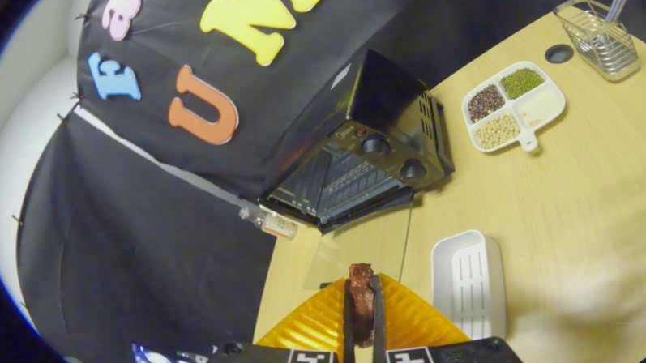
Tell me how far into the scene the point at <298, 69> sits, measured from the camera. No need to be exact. 656 mm
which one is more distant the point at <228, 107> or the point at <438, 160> the point at <228, 107>
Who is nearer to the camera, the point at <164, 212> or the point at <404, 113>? the point at <404, 113>
